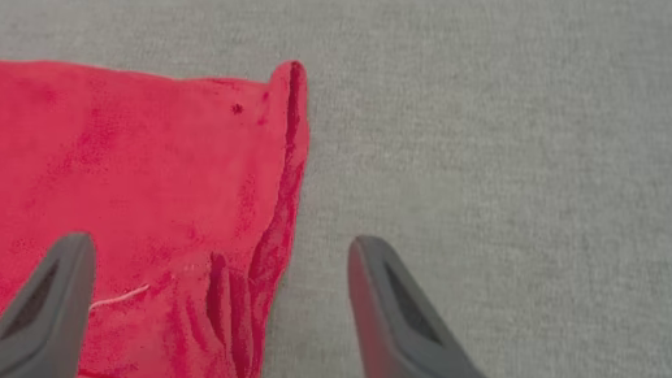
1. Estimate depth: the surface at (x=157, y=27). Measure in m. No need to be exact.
The camera is 0.31 meters from the surface at (x=157, y=27).
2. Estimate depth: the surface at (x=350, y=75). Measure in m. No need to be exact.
The camera is 0.30 meters from the surface at (x=350, y=75).
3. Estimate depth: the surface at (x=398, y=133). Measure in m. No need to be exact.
The camera is 0.28 meters from the surface at (x=398, y=133).
